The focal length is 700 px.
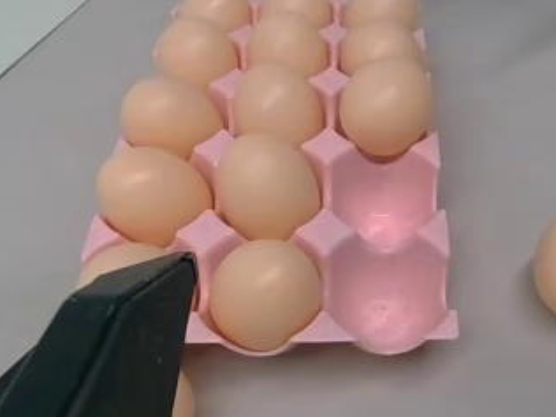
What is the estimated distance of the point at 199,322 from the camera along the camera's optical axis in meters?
0.234

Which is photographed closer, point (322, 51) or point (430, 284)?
point (430, 284)

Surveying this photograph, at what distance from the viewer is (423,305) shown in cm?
25.0

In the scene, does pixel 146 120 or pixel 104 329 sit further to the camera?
pixel 146 120

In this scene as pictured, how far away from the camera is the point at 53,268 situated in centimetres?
29.4

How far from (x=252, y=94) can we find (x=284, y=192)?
0.055 metres

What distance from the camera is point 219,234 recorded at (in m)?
0.259

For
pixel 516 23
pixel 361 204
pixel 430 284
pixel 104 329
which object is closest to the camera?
pixel 104 329

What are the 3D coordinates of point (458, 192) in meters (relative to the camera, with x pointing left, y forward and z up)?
(-0.082, 0.309, 0.007)

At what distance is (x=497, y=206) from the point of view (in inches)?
11.81

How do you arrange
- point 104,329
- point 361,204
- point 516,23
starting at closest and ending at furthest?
1. point 104,329
2. point 361,204
3. point 516,23

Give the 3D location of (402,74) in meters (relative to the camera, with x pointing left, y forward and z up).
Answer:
(-0.052, 0.288, 0.056)

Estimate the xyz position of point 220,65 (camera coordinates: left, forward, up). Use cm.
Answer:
(2.6, 33.4, 6.7)

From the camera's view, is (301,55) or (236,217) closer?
(236,217)

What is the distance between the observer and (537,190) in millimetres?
305

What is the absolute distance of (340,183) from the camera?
0.283 meters

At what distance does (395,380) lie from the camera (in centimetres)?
24.2

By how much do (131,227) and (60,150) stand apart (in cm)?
10.3

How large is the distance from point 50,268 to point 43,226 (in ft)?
0.087

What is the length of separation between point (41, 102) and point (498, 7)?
27.0 cm

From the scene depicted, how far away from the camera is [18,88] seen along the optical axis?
39.1 centimetres

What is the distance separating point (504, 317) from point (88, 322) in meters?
0.212
